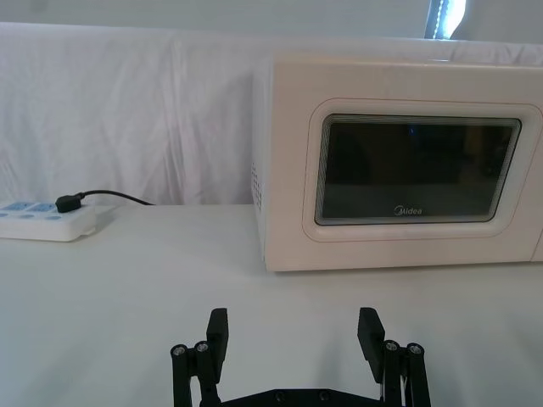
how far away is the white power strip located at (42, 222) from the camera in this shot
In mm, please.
465
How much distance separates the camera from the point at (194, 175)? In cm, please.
67.0
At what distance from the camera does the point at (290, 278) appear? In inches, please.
15.9
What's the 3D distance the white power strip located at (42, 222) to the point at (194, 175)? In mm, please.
276
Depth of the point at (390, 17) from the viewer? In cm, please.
84.1
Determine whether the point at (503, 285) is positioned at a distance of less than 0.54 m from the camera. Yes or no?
yes
